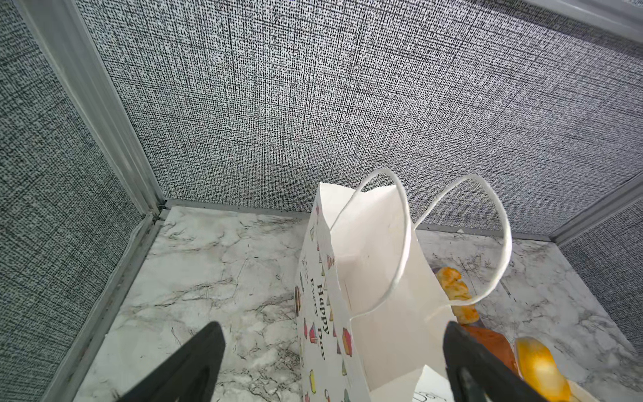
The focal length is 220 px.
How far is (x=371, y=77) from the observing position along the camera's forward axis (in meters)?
0.385

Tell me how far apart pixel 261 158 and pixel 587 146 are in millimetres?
746

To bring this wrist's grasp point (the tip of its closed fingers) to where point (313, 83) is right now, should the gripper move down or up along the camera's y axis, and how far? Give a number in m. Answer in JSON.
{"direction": "up", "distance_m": 0.247}

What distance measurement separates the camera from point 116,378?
0.321m

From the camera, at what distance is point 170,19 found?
30.8 centimetres

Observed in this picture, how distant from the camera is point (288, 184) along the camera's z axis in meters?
0.545

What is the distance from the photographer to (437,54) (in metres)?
0.365

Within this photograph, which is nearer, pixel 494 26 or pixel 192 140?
pixel 494 26

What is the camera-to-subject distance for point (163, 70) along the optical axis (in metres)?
0.352

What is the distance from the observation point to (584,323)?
21.69 inches

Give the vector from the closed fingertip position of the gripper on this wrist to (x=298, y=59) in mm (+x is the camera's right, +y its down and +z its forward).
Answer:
(-51, -269, 261)

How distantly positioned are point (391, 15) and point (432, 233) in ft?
1.607

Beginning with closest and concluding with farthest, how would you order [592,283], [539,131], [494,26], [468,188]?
[494,26]
[539,131]
[468,188]
[592,283]

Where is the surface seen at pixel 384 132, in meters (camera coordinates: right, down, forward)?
(0.112, -0.143, 0.466)

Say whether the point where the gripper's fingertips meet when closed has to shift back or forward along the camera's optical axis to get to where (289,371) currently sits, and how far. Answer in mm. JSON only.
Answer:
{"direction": "forward", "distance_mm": 273}

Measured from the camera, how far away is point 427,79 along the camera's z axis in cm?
39.4

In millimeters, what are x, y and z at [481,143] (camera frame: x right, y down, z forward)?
(333, -131, 498)

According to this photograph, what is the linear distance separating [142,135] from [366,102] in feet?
1.414

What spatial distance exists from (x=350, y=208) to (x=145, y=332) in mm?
380

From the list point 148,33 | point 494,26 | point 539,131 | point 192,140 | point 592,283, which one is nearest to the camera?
point 148,33

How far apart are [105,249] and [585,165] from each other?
108.9 cm

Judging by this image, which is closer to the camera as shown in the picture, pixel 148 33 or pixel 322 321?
pixel 322 321

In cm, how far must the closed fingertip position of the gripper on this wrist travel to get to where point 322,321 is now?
14.9

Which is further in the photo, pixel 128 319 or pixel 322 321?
pixel 128 319

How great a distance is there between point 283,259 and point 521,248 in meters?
0.698

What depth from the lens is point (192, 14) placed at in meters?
0.306

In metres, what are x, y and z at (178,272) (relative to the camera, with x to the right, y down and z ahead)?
(-0.290, 0.117, 0.424)
